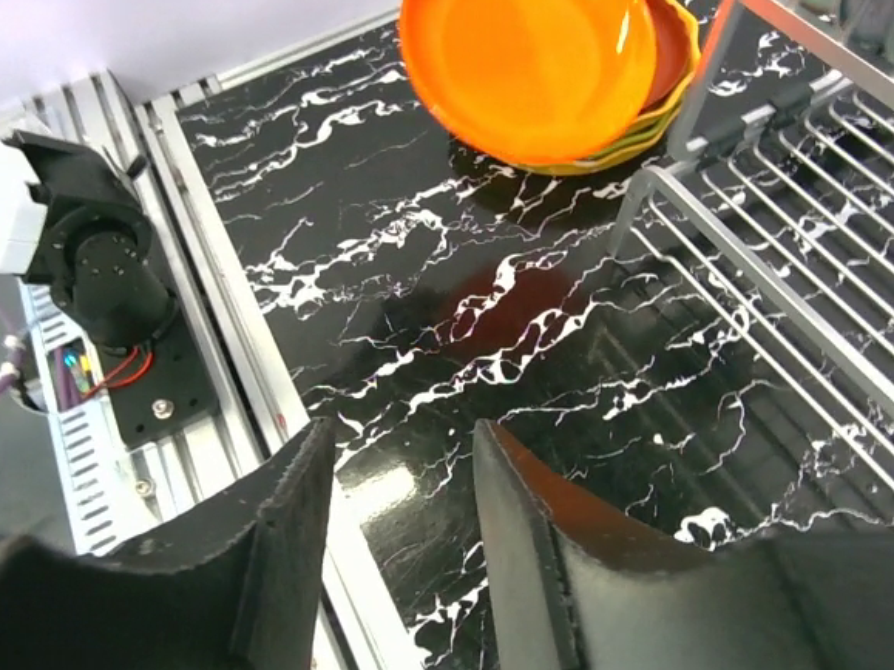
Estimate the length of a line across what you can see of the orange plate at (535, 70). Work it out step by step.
Actual size ≈ 14.2 cm
Edge pixels: (408, 71), (653, 71)
Size in pixels = 653 − 408 = 245 px
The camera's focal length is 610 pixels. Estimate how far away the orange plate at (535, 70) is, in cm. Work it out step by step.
Distance = focal length × actual size / size in pixels = 610 × 14.2 / 245 = 35.4 cm
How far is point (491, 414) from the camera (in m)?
0.407
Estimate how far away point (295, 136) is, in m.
0.540
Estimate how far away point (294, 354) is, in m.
0.442
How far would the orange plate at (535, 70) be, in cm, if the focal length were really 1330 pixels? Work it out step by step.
Distance = focal length × actual size / size in pixels = 1330 × 14.2 / 245 = 77.1 cm
